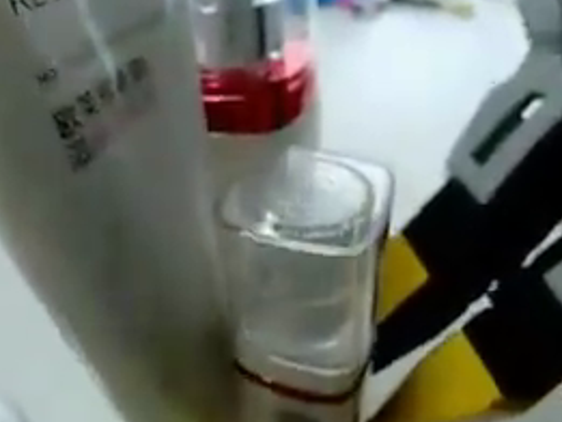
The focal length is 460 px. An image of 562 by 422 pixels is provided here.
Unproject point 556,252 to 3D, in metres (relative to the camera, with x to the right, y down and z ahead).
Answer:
(0.061, 0.008, 0.088)

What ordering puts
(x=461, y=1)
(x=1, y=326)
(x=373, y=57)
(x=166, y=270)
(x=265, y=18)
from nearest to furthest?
(x=166, y=270)
(x=265, y=18)
(x=1, y=326)
(x=373, y=57)
(x=461, y=1)

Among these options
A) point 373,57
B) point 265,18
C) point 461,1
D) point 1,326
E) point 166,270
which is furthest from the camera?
point 461,1

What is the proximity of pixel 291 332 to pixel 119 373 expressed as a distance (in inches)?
1.31

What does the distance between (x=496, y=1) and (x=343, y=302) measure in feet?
3.921

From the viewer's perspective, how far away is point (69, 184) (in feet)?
0.181

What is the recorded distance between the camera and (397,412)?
105mm

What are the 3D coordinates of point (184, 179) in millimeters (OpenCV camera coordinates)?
(-17, -6, 79)

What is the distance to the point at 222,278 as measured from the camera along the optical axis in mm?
87

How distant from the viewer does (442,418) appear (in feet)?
0.305

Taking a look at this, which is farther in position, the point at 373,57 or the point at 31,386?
the point at 373,57

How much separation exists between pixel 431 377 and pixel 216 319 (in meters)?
0.053

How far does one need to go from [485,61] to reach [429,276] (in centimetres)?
53.2

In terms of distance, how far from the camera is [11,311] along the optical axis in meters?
0.215

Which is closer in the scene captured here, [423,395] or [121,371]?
[121,371]

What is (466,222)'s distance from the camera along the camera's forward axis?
0.364ft

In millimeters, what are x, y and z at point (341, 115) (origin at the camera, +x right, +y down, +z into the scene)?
(51, -83, 386)

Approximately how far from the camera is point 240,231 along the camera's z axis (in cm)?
7.8

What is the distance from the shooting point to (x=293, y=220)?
77 millimetres

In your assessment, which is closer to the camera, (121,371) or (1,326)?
(121,371)

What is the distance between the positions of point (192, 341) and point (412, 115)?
0.346 meters

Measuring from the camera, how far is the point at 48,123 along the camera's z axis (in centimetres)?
5.1

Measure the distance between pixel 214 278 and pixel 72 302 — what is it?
1.28 inches
